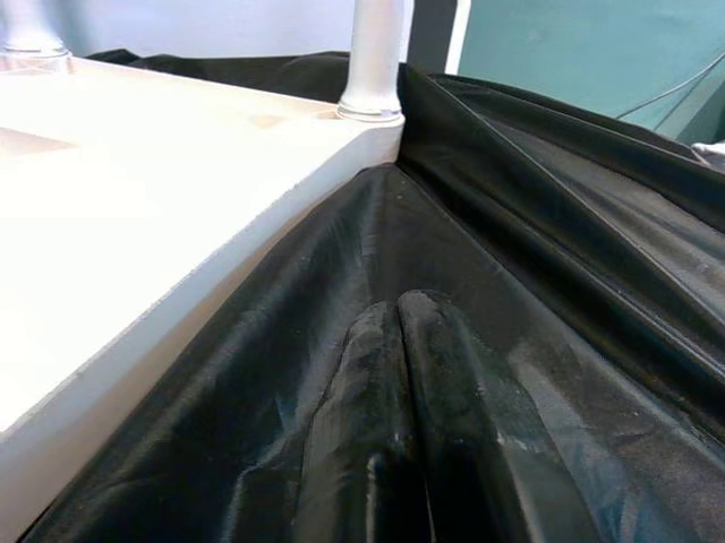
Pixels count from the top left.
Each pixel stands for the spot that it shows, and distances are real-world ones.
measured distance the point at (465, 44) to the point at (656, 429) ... 82.1 centimeters
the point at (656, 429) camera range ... 13.9 centimeters
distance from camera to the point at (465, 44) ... 82.2 centimeters
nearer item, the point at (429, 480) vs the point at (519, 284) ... The point at (429, 480)
